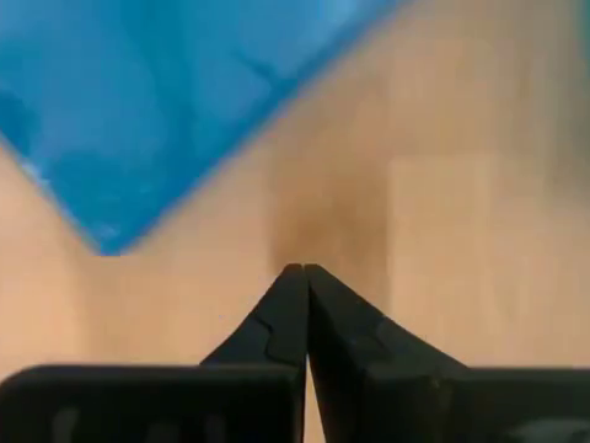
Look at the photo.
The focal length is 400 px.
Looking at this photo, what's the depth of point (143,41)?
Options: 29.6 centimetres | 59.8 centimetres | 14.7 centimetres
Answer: 14.7 centimetres
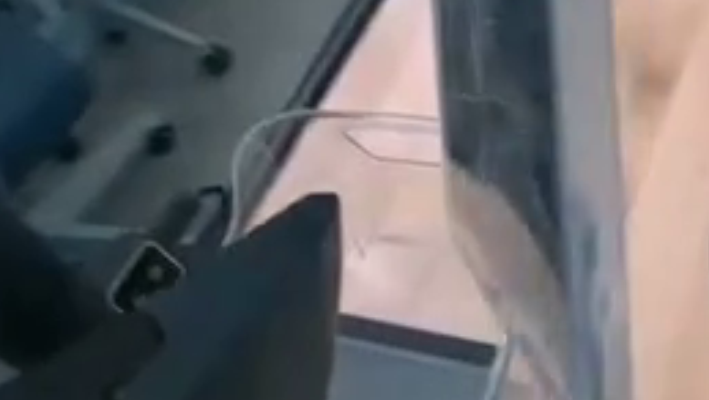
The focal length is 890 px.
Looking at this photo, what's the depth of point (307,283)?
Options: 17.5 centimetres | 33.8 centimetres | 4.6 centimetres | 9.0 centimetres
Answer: 9.0 centimetres
